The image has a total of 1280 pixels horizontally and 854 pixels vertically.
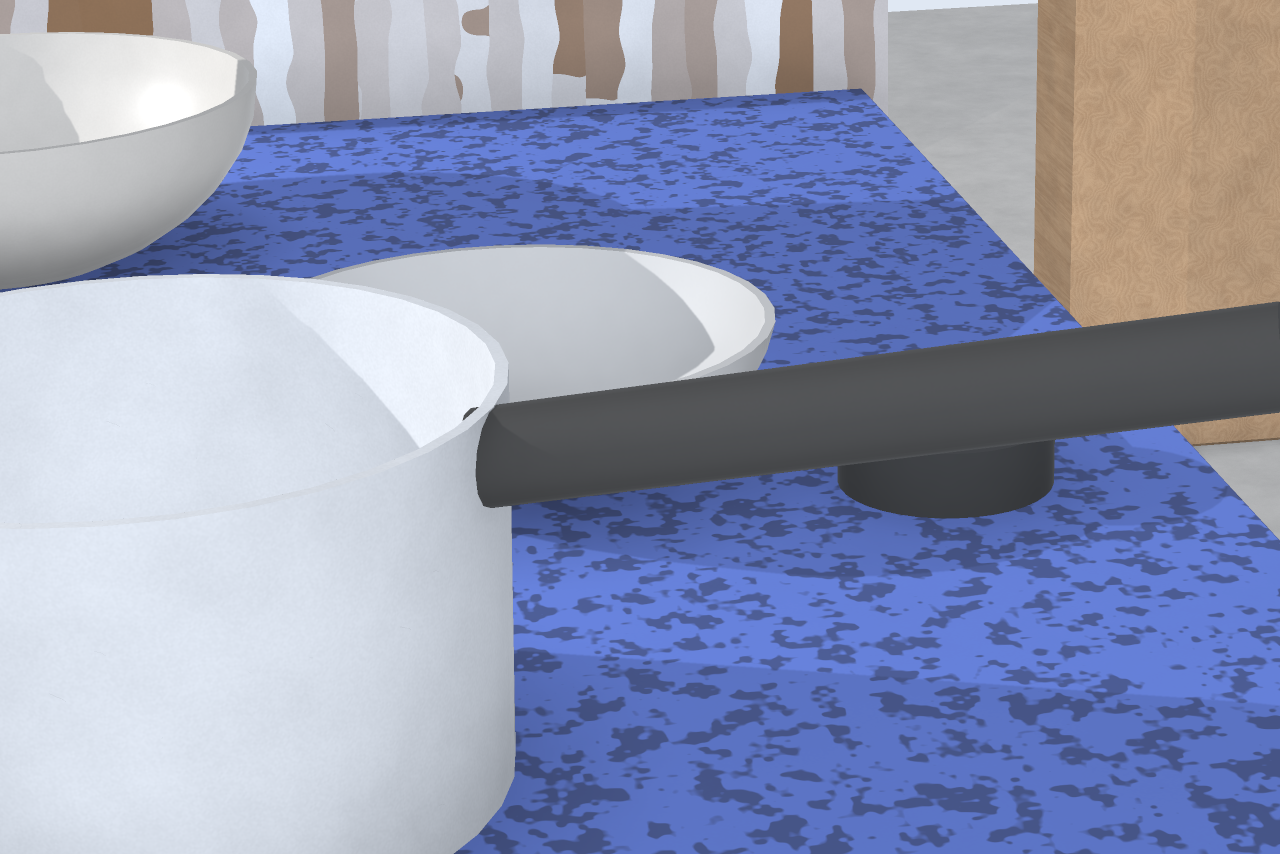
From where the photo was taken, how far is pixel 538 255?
947mm

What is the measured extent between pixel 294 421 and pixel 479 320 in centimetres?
20.2

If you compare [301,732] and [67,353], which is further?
[67,353]

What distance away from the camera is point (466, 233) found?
3.663ft

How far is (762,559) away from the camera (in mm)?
809

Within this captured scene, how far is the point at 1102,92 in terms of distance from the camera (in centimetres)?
307.7

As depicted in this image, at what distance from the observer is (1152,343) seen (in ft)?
1.957

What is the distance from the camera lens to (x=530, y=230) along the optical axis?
3.667 feet

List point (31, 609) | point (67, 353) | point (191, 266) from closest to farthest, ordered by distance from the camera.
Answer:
point (31, 609)
point (67, 353)
point (191, 266)

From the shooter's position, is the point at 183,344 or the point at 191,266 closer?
the point at 183,344

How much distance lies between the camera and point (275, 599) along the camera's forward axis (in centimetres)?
60.1

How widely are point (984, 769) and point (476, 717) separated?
0.391ft

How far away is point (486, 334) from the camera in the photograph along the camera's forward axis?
691 millimetres

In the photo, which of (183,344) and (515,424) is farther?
(183,344)

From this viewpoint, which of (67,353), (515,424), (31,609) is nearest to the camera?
(31,609)

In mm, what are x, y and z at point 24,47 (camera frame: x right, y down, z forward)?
(-239, -148, 1173)

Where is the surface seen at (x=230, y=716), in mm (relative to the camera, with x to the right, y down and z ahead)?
(-82, 58, 605)

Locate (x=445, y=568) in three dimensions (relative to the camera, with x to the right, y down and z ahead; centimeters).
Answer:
(-4.1, 3.0, 63.2)

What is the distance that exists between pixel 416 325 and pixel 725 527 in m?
0.148

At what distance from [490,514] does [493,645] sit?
3.1 cm

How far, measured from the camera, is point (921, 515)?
0.834 metres

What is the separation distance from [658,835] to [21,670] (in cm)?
14.8

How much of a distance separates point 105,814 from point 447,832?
0.263 ft
